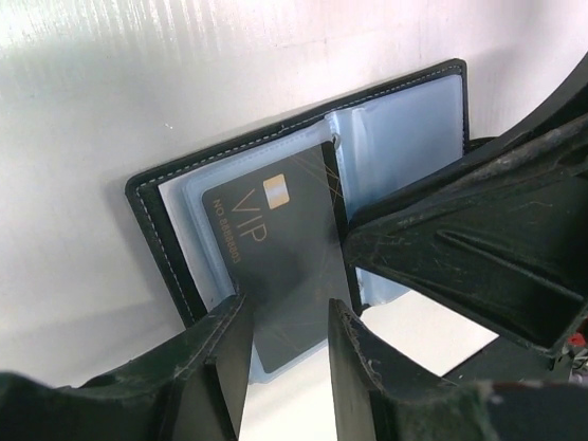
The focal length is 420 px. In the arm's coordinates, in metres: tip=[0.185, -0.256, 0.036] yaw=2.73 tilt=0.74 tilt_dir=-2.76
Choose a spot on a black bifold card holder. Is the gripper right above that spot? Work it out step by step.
Black bifold card holder: pixel (249, 214)
Going straight down, the gripper lands at: (268, 285)
Gap right in the image ≈ -0.008 m
Gap up in the image ≈ 0.030 m
Image right, in the arm's axes = (cos(yaw), sin(yaw)) = (cos(2.73), sin(2.73)) = (-0.916, 0.400)
Image up, in the arm's axes = (-sin(yaw), cos(yaw)) = (-0.400, -0.916)
Move = gap right × image right + gap up × image up = -0.008 × (-0.916, 0.400) + 0.030 × (-0.400, -0.916) = (-0.005, -0.031) m
Target = tip + move = (0.185, -0.256) + (-0.005, -0.031) = (0.180, -0.287) m
Distance to move = √((-0.005)² + (-0.031)²) = 0.031 m
Lined up (within 0.02 m)? 0.031 ≥ 0.02, so no
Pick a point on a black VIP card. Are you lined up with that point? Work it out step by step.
Black VIP card: pixel (274, 217)
Going straight down, the gripper lands at: (268, 285)
Gap right in the image ≈ 0.002 m
Gap up in the image ≈ 0.027 m
Image right, in the arm's axes = (cos(yaw), sin(yaw)) = (cos(2.73), sin(2.73)) = (-0.916, 0.400)
Image up, in the arm's axes = (-sin(yaw), cos(yaw)) = (-0.400, -0.916)
Move = gap right × image right + gap up × image up = 0.002 × (-0.916, 0.400) + 0.027 × (-0.400, -0.916) = (-0.013, -0.024) m
Target = tip + move = (0.185, -0.256) + (-0.013, -0.024) = (0.172, -0.280) m
Distance to move = √((-0.013)² + (-0.024)²) = 0.027 m
Lined up (within 0.02 m)? 0.027 ≥ 0.02, so no
